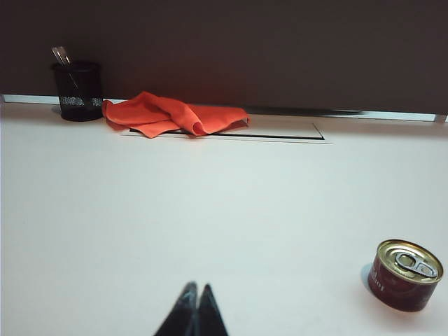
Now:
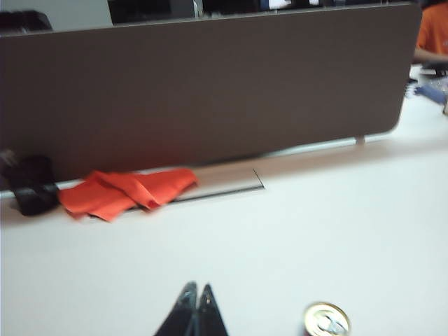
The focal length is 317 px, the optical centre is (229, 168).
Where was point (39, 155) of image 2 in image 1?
[91, 61]
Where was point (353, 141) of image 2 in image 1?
[432, 118]
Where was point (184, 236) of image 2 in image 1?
[229, 164]
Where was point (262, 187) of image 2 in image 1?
[323, 140]
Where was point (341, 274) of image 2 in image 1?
[419, 230]
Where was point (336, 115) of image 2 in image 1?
[422, 80]
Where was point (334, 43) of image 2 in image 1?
out of view
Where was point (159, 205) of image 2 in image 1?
[205, 134]
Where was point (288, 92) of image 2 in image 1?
[373, 38]
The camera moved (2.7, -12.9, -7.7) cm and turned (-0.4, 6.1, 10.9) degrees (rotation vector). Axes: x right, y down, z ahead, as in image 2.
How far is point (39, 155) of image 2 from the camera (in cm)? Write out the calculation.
Same point in image 1: (91, 61)
Lens distortion: small
Corrected for the turn = (91, 61) rotated by (0.4, -6.1, -10.9) degrees = (29, 85)
Disparity in y = 85 − 155 = -70 px
Pixels from centre = 85 − 168 = -83 px
Depth = (focal length × move down − pixels from centre × move ahead) ÷ disparity = (317 × (-12.9) − (-83) × (-7.7)) ÷ (-70) = (-4089.3 − 639.1) ÷ (-70) = -4728.4 ÷ (-70) = 67.5 cm
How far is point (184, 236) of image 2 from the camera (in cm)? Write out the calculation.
Same point in image 1: (229, 164)
Lens distortion: small
Corrected for the turn = (229, 164) rotated by (0.4, -6.1, -10.9) degrees = (194, 165)
Disparity in y = 165 − 236 = -71 px
Pixels from centre = 165 − 168 = -3 px
Depth = (focal length × move down − pixels from centre × move ahead) ÷ disparity = (317 × (-12.9) − (-3) × (-7.7)) ÷ (-71) = (-4089.3 − 23.1) ÷ (-71) = -4112.4 ÷ (-71) = 57.9 cm
